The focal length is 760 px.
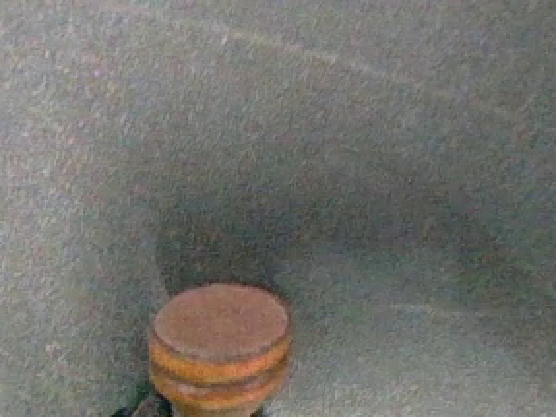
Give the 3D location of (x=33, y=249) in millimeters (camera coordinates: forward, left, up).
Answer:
(95, 28, -5)

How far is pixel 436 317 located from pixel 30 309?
0.162 feet

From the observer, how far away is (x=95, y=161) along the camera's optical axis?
91 mm

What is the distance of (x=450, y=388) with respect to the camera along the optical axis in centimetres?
9.6

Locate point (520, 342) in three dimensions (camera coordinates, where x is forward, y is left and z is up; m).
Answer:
(0.093, -0.031, -0.017)

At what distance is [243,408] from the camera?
3.45 inches

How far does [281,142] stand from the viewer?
88mm

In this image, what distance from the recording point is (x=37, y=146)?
0.091 m

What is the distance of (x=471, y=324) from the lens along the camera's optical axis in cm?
9.3

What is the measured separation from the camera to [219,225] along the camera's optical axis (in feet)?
0.302

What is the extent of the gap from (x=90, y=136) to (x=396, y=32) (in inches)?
1.44

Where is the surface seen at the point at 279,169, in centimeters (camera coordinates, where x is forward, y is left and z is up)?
(8.9, 0.0, 0.5)

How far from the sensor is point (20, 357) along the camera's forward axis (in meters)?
0.099

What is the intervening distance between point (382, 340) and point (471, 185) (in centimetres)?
2.3

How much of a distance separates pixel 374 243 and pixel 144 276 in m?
0.028

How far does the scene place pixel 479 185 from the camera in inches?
3.44

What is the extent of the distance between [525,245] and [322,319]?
0.027 meters
